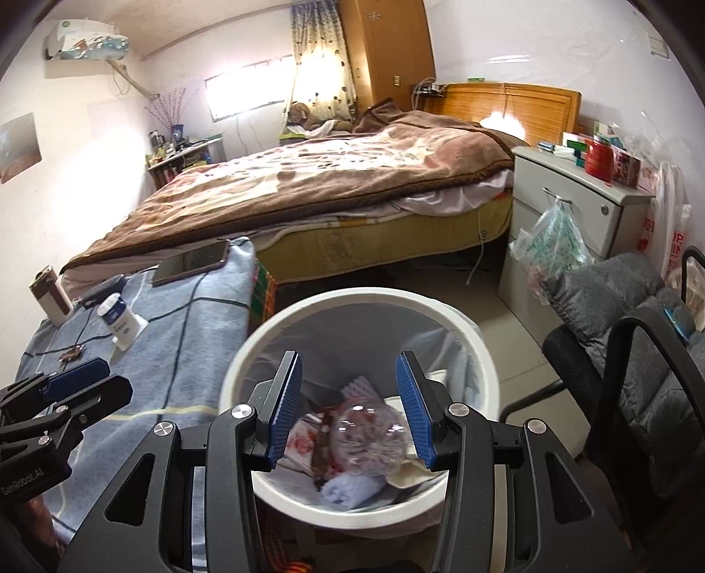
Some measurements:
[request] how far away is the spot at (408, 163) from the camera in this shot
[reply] Approx. 99 cm.
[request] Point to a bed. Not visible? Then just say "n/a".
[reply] (331, 176)
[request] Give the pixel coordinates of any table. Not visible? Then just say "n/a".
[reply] (185, 353)
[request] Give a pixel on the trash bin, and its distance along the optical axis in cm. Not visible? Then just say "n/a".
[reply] (480, 348), 22 cm
